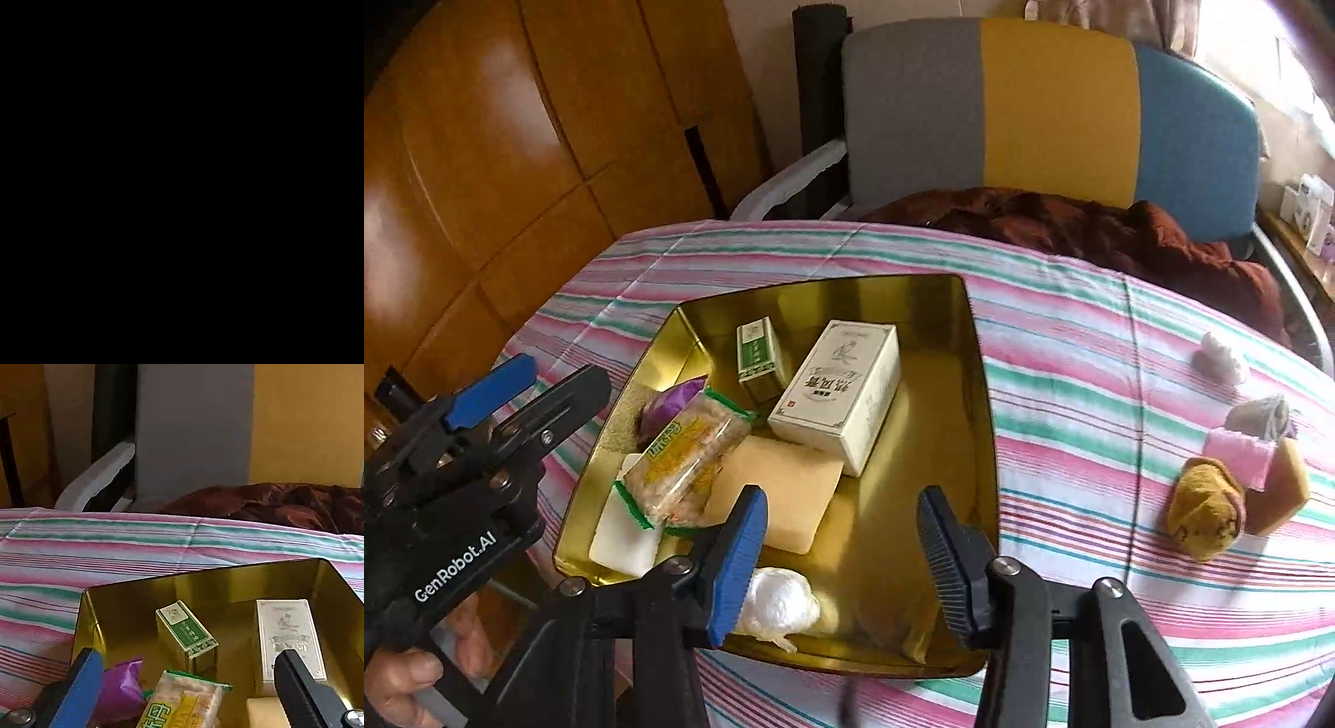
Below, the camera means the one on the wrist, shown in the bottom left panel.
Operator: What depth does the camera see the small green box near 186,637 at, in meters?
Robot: 0.283 meters from the camera.
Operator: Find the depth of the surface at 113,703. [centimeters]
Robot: The camera is 22.4 centimeters from the surface at 113,703.
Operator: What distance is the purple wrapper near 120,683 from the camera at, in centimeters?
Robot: Its depth is about 23.7 centimeters.
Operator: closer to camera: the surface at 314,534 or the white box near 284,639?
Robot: I'd say the white box near 284,639.
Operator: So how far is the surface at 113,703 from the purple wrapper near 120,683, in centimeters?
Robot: About 1.8 centimeters, straight-line.
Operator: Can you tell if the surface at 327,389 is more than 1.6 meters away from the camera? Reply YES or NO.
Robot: NO
